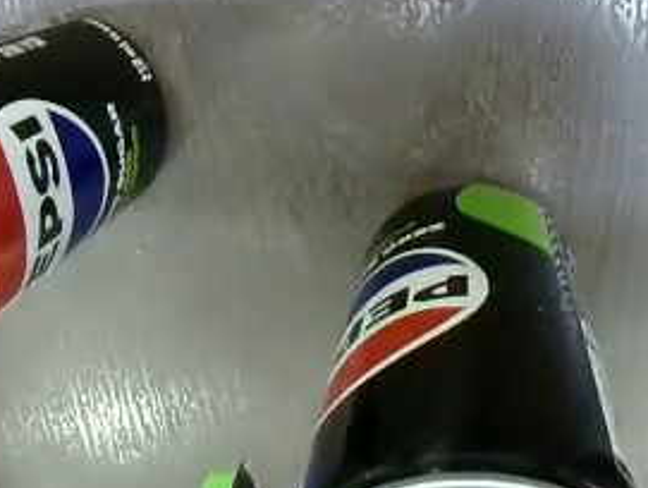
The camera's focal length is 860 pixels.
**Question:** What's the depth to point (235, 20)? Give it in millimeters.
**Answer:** 201

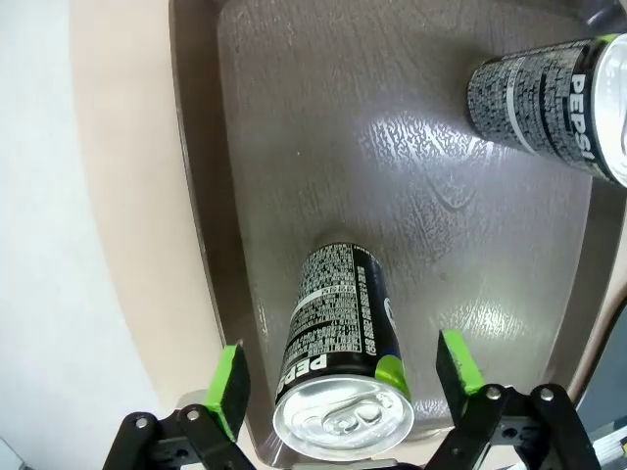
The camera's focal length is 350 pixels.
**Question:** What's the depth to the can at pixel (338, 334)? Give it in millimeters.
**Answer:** 133

